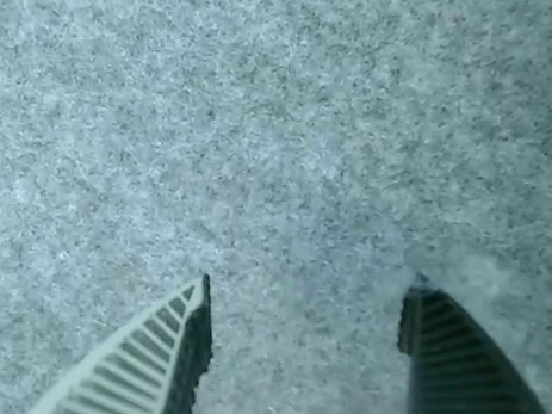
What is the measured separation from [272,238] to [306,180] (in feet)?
0.07

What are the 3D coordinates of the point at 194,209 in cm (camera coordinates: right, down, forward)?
(-2.6, 0.1, 16.8)

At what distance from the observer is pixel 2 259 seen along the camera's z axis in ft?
0.57

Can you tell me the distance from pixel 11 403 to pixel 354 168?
137mm

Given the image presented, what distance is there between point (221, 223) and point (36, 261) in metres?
0.06

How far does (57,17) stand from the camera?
16.3 cm

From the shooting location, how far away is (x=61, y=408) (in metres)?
0.09

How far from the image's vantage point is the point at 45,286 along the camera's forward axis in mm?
173

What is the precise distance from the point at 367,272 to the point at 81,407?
10.3 cm

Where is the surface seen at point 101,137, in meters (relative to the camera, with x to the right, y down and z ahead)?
(-0.055, -0.022, 0.167)

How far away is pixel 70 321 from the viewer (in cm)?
17.4

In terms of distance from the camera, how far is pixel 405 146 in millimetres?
164

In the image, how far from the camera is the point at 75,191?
0.554 feet

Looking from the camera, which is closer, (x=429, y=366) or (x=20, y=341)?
(x=429, y=366)

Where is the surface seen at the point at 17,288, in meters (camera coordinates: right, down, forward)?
(-0.085, 0.026, 0.173)

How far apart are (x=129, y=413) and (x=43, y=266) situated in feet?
0.34

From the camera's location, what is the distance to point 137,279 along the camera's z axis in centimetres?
17.1

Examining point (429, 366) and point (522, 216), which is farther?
point (522, 216)

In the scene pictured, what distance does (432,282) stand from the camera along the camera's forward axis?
168 millimetres

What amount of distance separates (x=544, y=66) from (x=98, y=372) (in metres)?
0.14

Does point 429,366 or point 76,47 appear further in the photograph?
point 76,47
